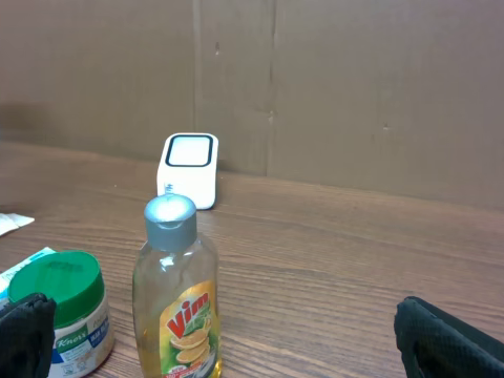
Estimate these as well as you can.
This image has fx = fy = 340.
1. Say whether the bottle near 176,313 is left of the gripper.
yes
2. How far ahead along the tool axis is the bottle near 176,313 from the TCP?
0.088 m
